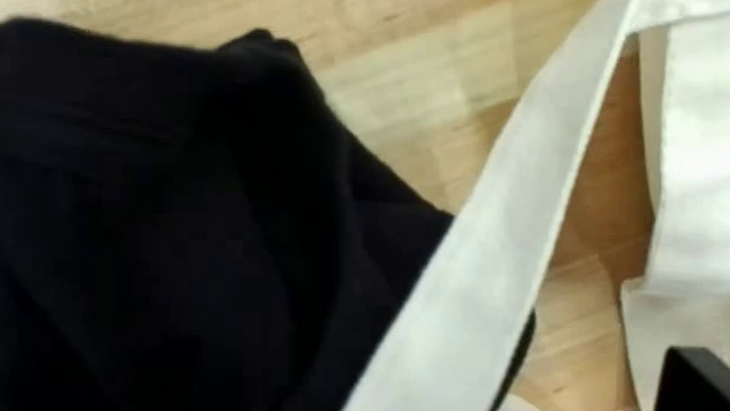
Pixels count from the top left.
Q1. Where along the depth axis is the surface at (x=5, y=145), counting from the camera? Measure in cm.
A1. 13.6cm

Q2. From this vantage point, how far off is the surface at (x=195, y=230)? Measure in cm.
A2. 15.4cm

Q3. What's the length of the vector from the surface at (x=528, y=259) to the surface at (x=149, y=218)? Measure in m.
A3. 0.072m

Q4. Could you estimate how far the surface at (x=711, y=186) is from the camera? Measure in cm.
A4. 19.9cm

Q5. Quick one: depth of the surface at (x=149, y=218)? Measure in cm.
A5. 14.8cm

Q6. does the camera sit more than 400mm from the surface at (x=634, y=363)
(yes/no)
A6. no

